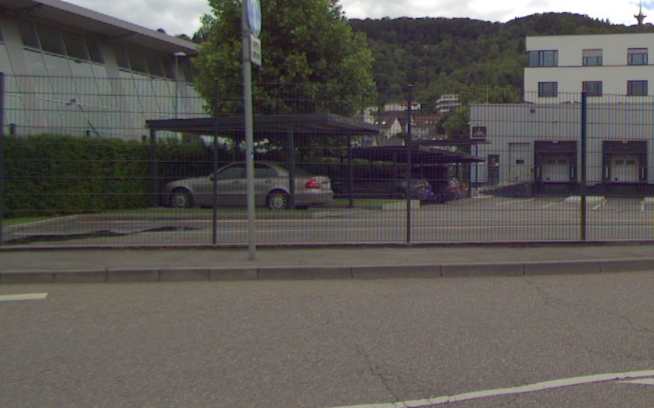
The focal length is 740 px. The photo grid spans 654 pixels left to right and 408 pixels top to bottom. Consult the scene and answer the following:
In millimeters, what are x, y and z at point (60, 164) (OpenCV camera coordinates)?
(-6097, -927, 19315)

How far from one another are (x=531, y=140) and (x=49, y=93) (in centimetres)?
3317

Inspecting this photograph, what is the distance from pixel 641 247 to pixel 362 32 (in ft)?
71.3

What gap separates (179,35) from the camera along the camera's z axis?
52.1 m

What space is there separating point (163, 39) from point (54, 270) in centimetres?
4614

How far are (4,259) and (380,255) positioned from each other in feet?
13.0

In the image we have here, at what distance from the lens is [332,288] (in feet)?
25.1

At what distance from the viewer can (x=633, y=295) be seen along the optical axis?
704 cm

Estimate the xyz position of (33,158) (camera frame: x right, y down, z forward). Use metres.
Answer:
(-6.43, -1.03, 18.62)

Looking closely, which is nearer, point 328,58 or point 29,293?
point 29,293

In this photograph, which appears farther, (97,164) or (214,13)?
(214,13)

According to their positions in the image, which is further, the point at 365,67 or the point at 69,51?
the point at 69,51

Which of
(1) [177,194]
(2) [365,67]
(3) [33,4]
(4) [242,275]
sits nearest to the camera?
(4) [242,275]

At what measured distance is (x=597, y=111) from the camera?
54.8m

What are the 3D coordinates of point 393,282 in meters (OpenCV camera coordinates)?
(0.70, 0.79, 7.83)

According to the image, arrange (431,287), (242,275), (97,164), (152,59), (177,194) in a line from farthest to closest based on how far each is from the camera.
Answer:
(152,59) > (177,194) > (97,164) > (242,275) > (431,287)

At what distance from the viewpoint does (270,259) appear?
8.70 m

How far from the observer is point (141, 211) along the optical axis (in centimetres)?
1917

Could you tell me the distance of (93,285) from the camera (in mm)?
7938

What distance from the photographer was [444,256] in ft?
28.1

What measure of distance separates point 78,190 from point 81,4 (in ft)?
86.1

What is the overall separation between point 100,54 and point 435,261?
42535 mm

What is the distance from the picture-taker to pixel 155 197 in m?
23.2
